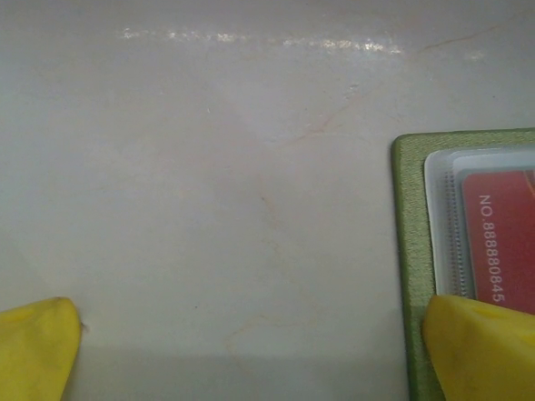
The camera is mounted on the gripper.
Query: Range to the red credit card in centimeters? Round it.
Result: It's 9 cm away.
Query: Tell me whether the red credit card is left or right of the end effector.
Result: For the red credit card, it's right.
